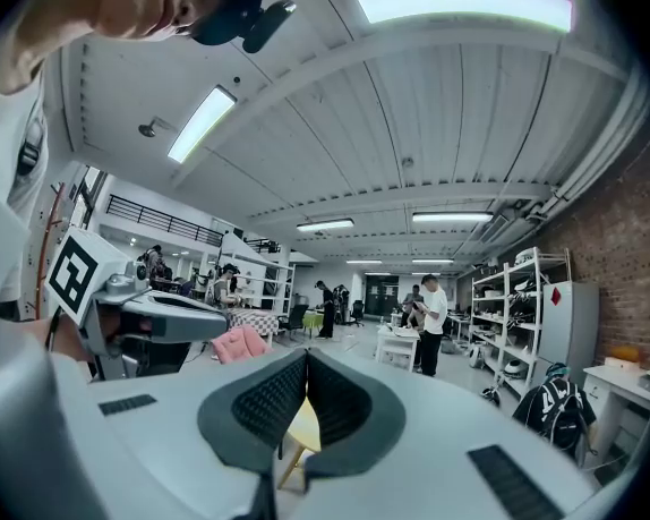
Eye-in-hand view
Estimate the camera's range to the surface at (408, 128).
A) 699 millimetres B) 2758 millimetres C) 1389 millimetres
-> C
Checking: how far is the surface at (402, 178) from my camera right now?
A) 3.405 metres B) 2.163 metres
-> B
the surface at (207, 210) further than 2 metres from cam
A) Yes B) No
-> A
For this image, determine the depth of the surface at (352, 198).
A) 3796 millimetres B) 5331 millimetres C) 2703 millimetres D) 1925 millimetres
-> C
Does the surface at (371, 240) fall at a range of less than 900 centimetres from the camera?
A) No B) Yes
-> B
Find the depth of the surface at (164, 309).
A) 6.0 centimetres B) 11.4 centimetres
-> B
